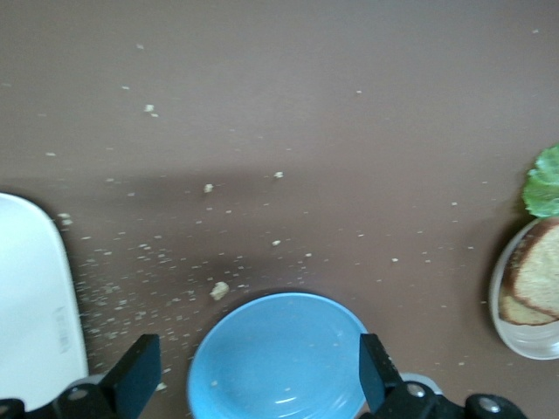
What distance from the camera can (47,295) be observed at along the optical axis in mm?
262

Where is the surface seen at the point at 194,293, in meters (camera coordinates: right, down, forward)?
(-0.088, 0.081, 0.339)

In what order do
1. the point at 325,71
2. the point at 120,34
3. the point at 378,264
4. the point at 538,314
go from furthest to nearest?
the point at 538,314
the point at 378,264
the point at 325,71
the point at 120,34

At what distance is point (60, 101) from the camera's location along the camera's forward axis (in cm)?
28.2

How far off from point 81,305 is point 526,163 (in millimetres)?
497

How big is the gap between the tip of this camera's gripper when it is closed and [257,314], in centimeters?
18.5

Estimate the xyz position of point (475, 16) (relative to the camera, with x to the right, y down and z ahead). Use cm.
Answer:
(19.4, -19.8, 33.6)

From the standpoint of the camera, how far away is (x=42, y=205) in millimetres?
295

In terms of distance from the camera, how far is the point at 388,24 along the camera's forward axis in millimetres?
321

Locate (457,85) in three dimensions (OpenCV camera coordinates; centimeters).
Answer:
(18.1, -13.3, 34.8)

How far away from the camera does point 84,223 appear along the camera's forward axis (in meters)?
0.305

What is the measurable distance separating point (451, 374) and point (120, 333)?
39.8 centimetres

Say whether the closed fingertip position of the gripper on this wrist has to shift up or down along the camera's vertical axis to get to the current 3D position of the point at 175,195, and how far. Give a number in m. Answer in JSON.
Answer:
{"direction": "up", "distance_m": 0.078}

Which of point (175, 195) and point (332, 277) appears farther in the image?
point (332, 277)

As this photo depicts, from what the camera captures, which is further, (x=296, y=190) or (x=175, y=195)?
(x=296, y=190)

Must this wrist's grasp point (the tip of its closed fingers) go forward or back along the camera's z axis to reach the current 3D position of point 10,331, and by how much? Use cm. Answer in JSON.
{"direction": "forward", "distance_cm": 5.1}

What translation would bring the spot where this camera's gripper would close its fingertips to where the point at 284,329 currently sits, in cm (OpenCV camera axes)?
(1.2, 6.1, 19.3)

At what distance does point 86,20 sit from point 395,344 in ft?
1.471

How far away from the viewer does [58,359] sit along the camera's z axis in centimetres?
26.9

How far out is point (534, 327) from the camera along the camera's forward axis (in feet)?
1.410

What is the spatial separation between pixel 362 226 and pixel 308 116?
0.128 m

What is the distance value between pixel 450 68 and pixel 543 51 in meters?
0.112

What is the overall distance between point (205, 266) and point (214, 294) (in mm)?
31

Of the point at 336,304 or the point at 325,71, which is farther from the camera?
the point at 336,304

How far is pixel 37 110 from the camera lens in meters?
0.280

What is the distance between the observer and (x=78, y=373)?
0.985ft

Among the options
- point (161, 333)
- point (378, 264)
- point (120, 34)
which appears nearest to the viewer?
point (120, 34)
